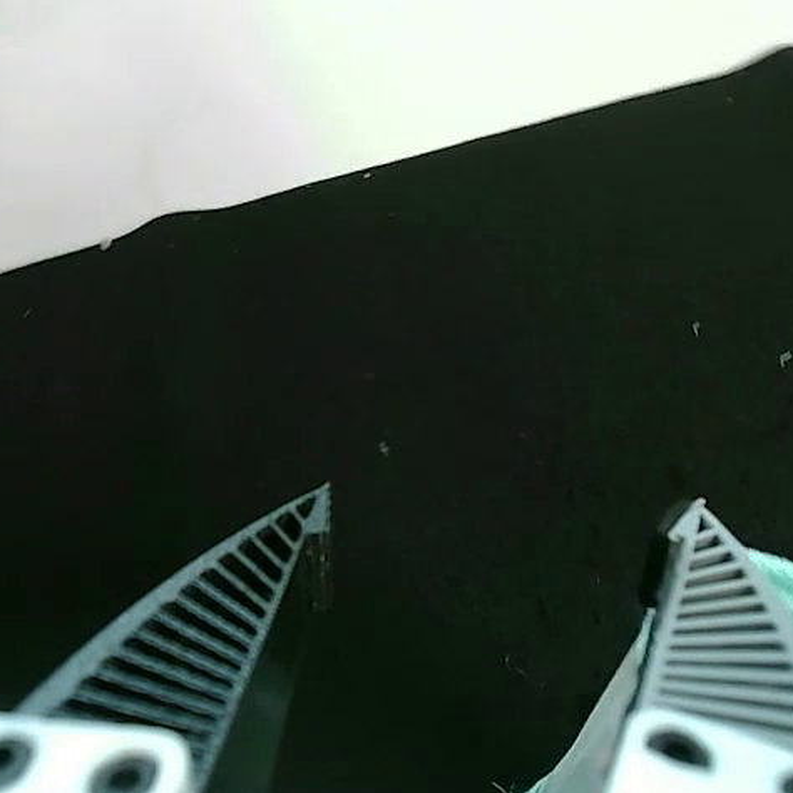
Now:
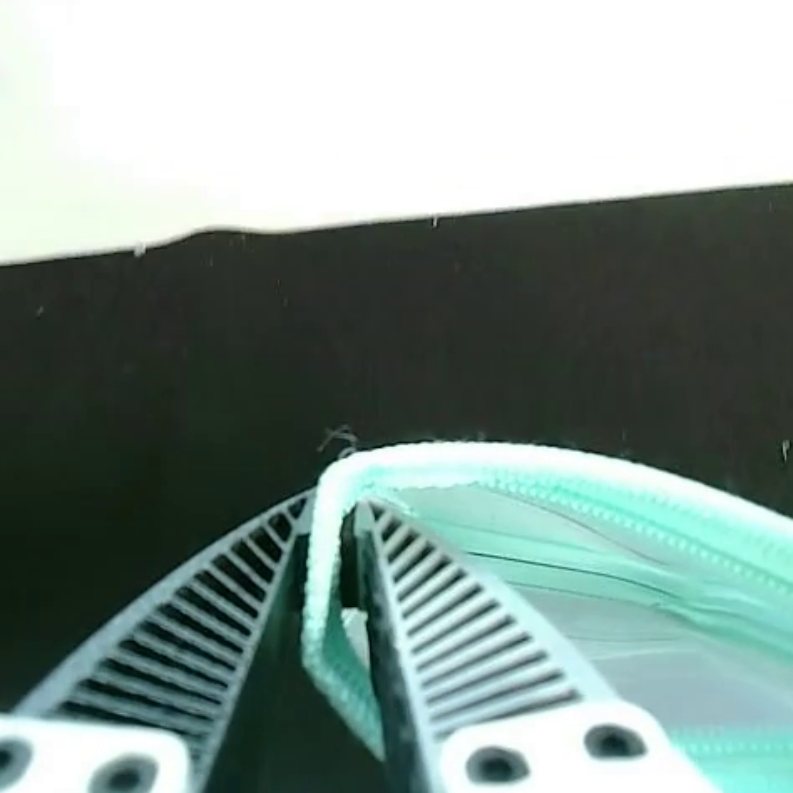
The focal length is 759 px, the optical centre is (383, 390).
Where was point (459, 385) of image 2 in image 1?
[408, 318]
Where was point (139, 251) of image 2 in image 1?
[106, 245]
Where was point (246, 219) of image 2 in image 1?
[197, 200]
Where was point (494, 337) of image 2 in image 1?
[433, 270]
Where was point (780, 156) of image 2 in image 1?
[672, 63]
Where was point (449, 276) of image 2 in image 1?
[386, 223]
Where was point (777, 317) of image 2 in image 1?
[681, 211]
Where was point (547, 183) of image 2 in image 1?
[464, 122]
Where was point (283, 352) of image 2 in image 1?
[249, 314]
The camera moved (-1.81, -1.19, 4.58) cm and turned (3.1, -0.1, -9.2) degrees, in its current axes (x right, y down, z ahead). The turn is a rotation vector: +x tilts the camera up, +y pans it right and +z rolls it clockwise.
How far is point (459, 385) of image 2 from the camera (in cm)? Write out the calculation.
Same point in image 1: (408, 318)
Lens distortion: small
With the camera's turn undone = (408, 318) rotated by (-3.1, 0.1, 9.2) degrees = (417, 364)
Parallax in x = 417 − 459 = -42 px
Pixels from centre = 417 − 383 = 34 px
Depth = (focal length × move right − pixels from centre × move ahead) / parallax = (759 × (-1.81) − 34 × 4.58) / (-42) = (-1373.79 − 155.72) / (-42) = -1529.51 / (-42) = 36.4 cm
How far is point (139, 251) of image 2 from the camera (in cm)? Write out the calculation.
Same point in image 1: (106, 245)
Lens distortion: small
With the camera's turn undone = (106, 245) rotated by (-3.1, 0.1, 9.2) degrees = (134, 245)
Parallax in y = 245 − 251 = -6 px, too small to triangulate
Estimated depth ≈ 41.4 cm
